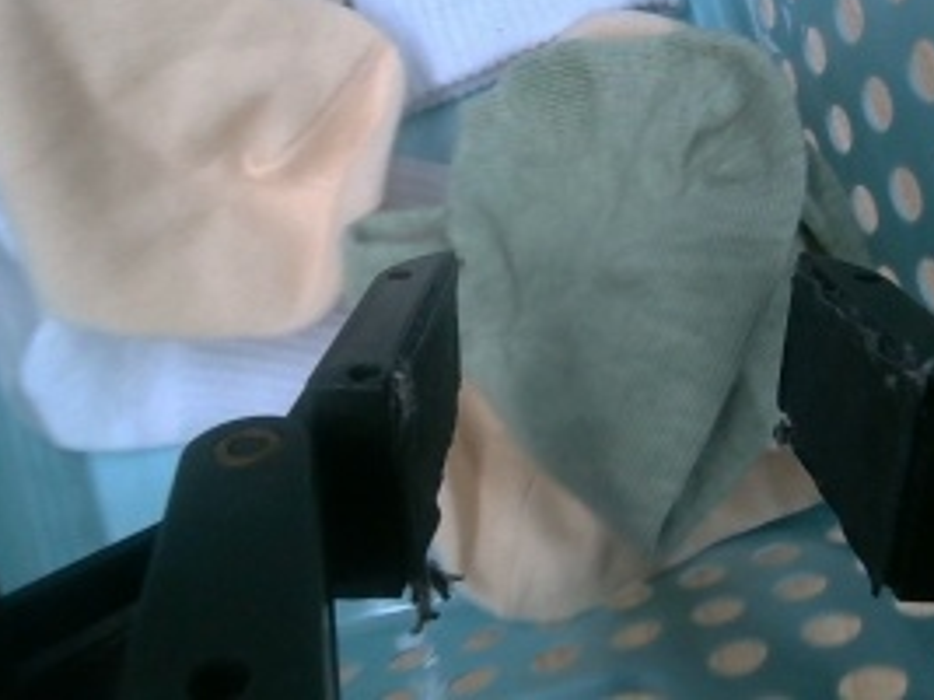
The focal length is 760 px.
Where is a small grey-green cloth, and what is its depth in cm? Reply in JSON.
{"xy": [617, 218], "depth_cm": 12.9}
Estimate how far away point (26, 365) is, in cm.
16.4
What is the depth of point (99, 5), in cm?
14.1
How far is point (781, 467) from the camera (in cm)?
15.6
